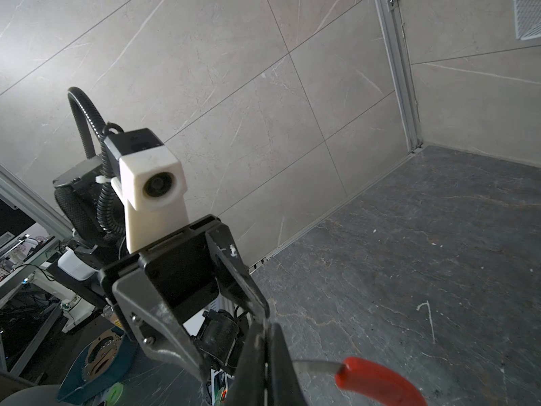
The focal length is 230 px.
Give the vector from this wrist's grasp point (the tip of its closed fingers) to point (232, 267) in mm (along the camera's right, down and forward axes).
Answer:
(-26, -5, 78)

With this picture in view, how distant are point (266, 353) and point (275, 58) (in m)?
0.66

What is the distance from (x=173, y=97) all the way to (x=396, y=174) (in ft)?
2.19

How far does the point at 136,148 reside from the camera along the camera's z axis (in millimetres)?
143

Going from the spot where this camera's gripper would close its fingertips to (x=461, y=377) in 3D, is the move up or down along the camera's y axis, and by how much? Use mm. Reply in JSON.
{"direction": "down", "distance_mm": 182}

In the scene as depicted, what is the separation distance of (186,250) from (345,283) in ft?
1.44

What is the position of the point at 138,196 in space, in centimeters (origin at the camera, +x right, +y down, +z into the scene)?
(-8.0, -0.4, 13.6)

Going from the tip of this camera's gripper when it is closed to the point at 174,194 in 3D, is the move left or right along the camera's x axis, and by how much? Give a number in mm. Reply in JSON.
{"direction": "left", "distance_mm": 64}

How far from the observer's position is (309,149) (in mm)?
719

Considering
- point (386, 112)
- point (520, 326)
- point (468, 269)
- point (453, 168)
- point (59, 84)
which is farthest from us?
point (386, 112)

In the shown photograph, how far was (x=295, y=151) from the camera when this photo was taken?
2.325ft

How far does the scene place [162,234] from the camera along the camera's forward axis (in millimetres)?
189

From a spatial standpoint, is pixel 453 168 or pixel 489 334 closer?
pixel 489 334

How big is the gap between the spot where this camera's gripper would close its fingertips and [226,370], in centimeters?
42.7

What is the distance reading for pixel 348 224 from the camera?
2.159 feet

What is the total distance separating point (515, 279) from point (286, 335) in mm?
421

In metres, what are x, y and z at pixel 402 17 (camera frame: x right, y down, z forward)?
(0.357, -0.467, 0.619)

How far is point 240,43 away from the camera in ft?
1.87

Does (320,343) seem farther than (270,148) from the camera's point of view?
No

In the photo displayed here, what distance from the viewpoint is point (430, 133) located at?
73.2cm

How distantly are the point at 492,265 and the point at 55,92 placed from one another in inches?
37.21

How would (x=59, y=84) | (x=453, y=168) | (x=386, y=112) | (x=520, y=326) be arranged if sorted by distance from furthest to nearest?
(x=386, y=112), (x=453, y=168), (x=59, y=84), (x=520, y=326)

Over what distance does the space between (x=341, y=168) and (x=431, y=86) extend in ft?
1.04

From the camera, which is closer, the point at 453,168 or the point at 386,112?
the point at 453,168

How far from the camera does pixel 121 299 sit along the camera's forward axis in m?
0.15

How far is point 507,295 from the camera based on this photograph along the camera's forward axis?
1.207ft

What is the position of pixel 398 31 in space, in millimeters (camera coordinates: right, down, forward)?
(355, -444, 637)
